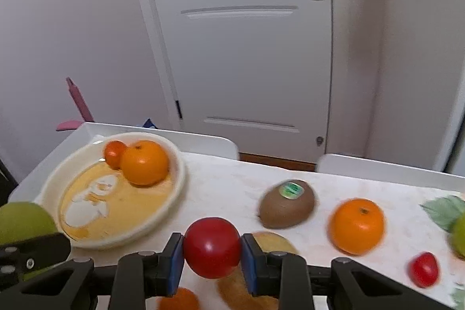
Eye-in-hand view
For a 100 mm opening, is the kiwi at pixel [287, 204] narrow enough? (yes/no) yes
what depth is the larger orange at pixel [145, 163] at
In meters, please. 0.347
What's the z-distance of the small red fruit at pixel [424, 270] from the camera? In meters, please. 0.210
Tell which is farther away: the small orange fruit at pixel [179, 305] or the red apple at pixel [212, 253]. small orange fruit
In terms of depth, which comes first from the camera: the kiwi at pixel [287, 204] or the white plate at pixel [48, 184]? kiwi
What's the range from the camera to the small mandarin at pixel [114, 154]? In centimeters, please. 39.0
